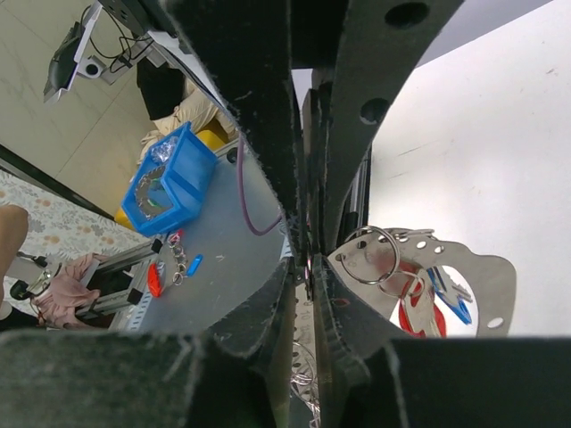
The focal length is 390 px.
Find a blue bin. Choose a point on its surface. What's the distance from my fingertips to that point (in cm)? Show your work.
Where the fingertips would meet: pixel (304, 263), depth ≈ 14.9 cm
Blue bin: pixel (185, 180), depth ≈ 85.0 cm
Ahead = object depth - fingertip depth = 85.0 - 14.9 = 70.1 cm
Right of the fingertips ≈ -26.9 cm
Down from the fingertips ≈ -9.9 cm
Total distance = sqrt(ahead^2 + right^2 + down^2) = sqrt(70.1^2 + (-26.9)^2 + (-9.9)^2) = 75.7 cm
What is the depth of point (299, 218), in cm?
13.4
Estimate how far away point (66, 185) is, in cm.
244.3
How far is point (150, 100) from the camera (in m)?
2.790
